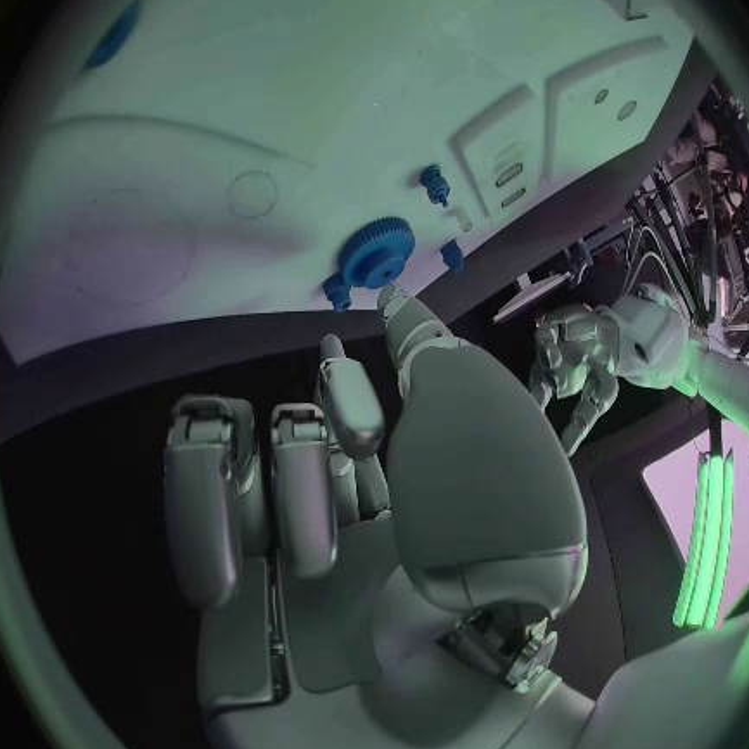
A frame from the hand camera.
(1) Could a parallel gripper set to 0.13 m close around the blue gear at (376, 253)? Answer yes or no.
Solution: yes
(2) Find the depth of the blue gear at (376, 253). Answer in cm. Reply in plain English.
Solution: The depth of the blue gear at (376, 253) is 15.2 cm.
